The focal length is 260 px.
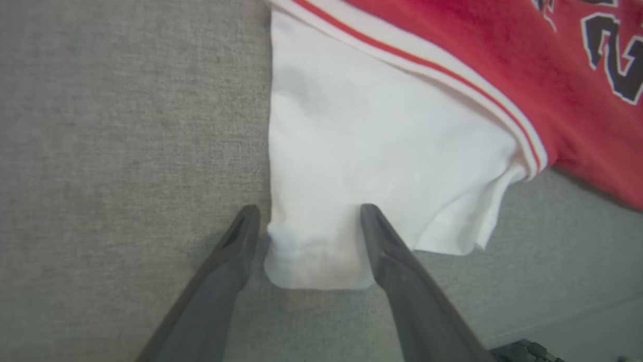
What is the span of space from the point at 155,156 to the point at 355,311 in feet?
0.355

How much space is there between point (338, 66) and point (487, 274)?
0.435ft

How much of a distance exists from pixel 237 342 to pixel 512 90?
17.8 centimetres

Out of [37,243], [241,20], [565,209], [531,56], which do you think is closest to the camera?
[37,243]

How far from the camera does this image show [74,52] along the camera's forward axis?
92mm

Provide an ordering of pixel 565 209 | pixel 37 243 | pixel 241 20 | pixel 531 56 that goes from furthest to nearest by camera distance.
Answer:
1. pixel 565 209
2. pixel 531 56
3. pixel 241 20
4. pixel 37 243

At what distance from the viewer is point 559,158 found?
0.148 metres

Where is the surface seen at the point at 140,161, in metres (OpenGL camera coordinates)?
(-0.068, 0.007, -0.094)

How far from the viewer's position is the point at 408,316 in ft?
0.210

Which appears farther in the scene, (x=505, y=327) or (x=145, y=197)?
(x=505, y=327)

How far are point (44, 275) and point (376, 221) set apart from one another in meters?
0.117

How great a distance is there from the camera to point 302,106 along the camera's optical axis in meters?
0.110

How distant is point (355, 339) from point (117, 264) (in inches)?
4.11

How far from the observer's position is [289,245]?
10.3cm

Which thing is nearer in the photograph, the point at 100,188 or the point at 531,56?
the point at 100,188

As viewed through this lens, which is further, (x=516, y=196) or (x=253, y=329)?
(x=516, y=196)

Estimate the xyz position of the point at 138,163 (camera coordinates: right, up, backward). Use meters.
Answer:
(-0.068, 0.007, -0.094)

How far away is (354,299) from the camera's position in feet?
0.386

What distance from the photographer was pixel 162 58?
101mm

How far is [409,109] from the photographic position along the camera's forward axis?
122 mm

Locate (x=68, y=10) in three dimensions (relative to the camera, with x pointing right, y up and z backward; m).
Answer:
(-0.097, 0.066, -0.093)

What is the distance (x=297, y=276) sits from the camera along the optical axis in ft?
0.351

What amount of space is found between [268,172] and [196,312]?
60 mm
